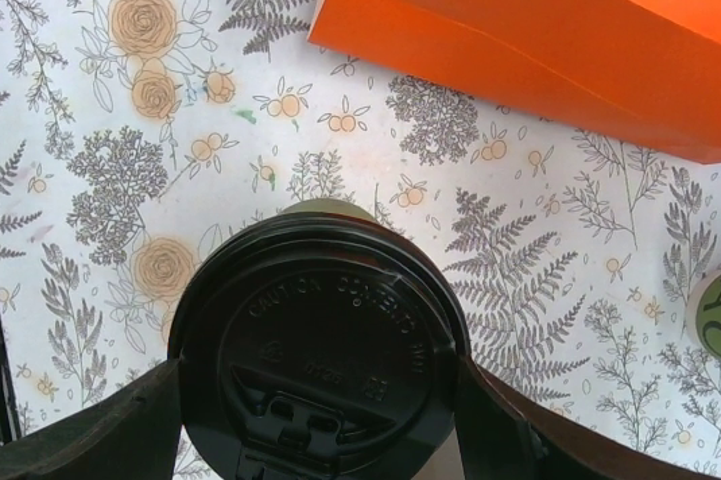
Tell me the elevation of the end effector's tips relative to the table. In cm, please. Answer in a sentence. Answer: To bring its tips level with the table, the hand must descend 19 centimetres.
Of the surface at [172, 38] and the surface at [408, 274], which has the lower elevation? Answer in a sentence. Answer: Of the surface at [172, 38] and the surface at [408, 274], the surface at [172, 38] is lower.
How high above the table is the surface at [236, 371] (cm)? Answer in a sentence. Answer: Relative to the table, the height of the surface at [236, 371] is 20 centimetres.
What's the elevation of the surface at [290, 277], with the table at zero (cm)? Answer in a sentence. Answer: Measured up from the table, the surface at [290, 277] is at 20 centimetres.
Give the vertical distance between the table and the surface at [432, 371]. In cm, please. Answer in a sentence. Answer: The surface at [432, 371] is 20 centimetres above the table.
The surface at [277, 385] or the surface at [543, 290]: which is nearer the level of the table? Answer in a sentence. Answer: The one that's lower is the surface at [543, 290].
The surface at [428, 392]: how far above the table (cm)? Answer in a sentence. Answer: Measured up from the table, the surface at [428, 392] is at 20 centimetres.
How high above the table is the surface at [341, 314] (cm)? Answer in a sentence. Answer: Relative to the table, the height of the surface at [341, 314] is 20 centimetres.
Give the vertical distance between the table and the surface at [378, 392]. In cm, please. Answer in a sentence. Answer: Relative to the table, the height of the surface at [378, 392] is 20 centimetres.
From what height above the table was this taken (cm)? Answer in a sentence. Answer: The lens's height over the table is 34 centimetres.
